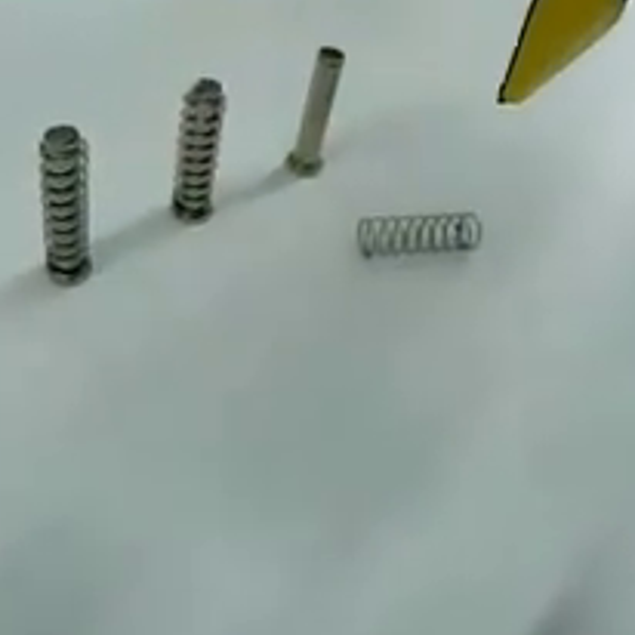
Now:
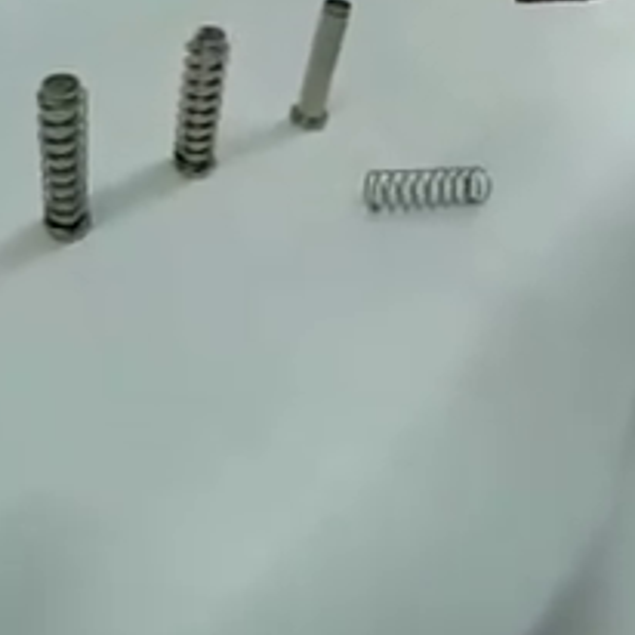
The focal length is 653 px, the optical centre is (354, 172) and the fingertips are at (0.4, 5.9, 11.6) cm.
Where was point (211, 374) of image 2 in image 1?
[207, 418]
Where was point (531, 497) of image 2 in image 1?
[521, 530]
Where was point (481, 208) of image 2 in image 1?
[472, 253]
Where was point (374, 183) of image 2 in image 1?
[367, 230]
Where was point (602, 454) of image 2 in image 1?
[594, 489]
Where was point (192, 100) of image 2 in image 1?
[190, 149]
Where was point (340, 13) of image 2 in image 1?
[334, 63]
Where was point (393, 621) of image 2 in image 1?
out of view
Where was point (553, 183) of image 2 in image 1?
[543, 227]
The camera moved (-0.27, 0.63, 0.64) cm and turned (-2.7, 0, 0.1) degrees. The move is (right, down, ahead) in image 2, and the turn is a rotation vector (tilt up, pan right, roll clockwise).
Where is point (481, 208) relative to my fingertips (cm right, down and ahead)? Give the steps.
In image 1: (472, 253)
Lens distortion: small
Without the rotation = (472, 253) rotated by (2.7, 0, -0.1) degrees = (472, 222)
Shift in y = 222 - 208 = 14 px
Pixels from centre = 222 - 172 = 50 px
Depth = (focal length · move down - pixels from centre · move ahead) / shift = (653 · 0.63 - 50 · 0.64) / 14 = (411.39 - 32) / 14 = 379.39 / 14 = 27.1 cm
Right of the camera = (x - centre x) · depth / focal length = (481 - 354) · 27.1 / 653 = 5.3 cm
Down from the camera = (y - centre y) · depth / focal length = (208 - 172) · 27.1 / 653 = 1.5 cm
From the fingertips = (right, down, depth) - fingertips = (5.3, 1.5, 27.1) - (0.4, 5.9, 11.6) = (4.9, -4.4, 15.5) cm
Between the fingers? no
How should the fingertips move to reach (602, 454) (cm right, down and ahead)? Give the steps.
In image 1: (594, 489)
Lens distortion: too large to triangulate
Depth ≈ 18.8 cm
Right of the camera ≈ 8.1 cm
Down from the camera ≈ 9.2 cm
From the fingertips = (right, down, depth) - fingertips = (8.1, 9.2, 18.8) - (0.4, 5.9, 11.6) = (7.7, 3.3, 7.2) cm
Between the fingers? no
